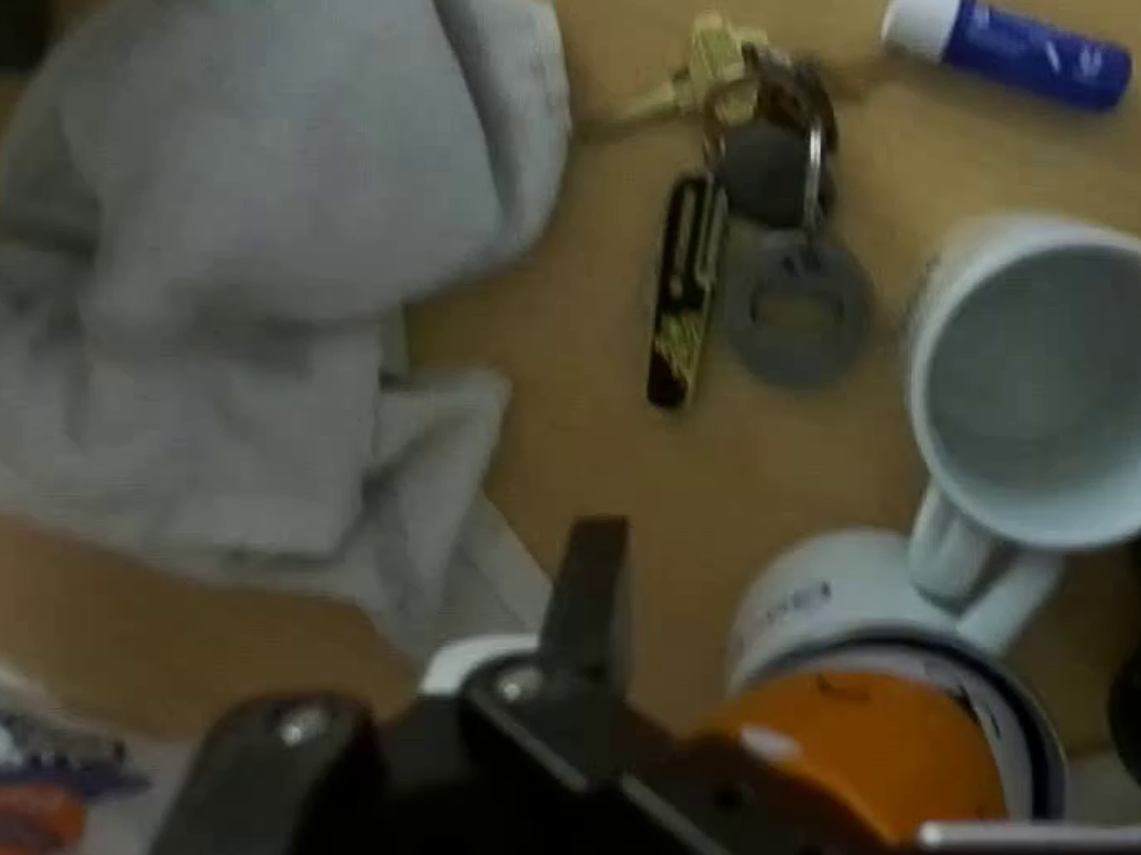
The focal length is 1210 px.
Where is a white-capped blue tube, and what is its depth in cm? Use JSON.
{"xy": [946, 28], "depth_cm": 33.4}
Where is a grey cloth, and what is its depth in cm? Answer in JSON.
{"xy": [286, 152], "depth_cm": 30.1}
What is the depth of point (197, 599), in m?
0.407
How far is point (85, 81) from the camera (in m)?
0.308
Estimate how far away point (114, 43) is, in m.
0.315
